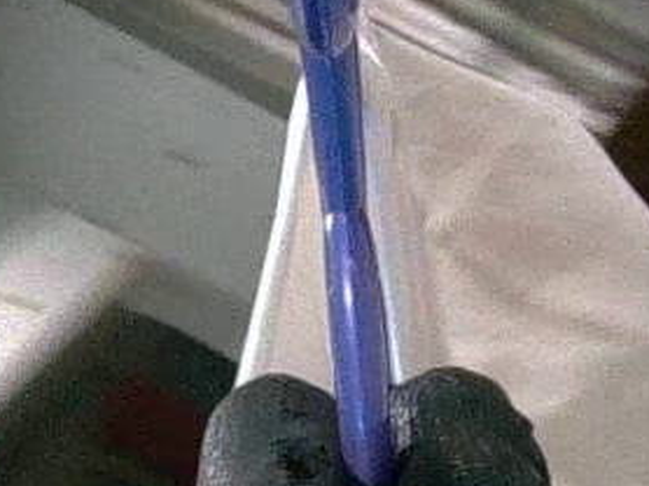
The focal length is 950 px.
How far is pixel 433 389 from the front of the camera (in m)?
0.09

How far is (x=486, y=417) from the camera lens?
81 mm

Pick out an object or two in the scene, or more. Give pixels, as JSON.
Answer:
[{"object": "purple hanger", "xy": [318, 36]}]

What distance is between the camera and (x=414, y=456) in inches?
3.03

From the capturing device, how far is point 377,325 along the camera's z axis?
0.290 ft

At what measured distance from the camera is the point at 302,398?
0.09m

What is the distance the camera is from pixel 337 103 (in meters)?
0.09
